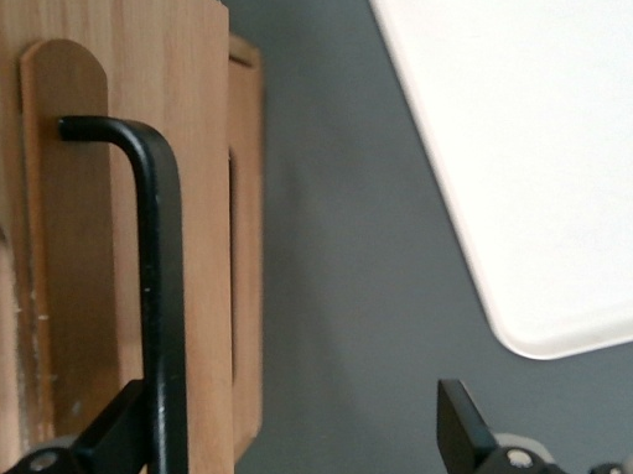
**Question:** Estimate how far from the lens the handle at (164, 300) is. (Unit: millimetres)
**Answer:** Roughly 132mm

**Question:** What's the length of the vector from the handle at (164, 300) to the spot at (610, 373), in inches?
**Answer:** Roughly 14.3in

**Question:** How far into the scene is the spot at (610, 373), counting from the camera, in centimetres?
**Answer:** Roughly 36.2cm

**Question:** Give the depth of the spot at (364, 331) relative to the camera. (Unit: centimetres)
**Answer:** Roughly 41.6cm

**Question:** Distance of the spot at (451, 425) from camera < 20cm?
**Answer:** Yes

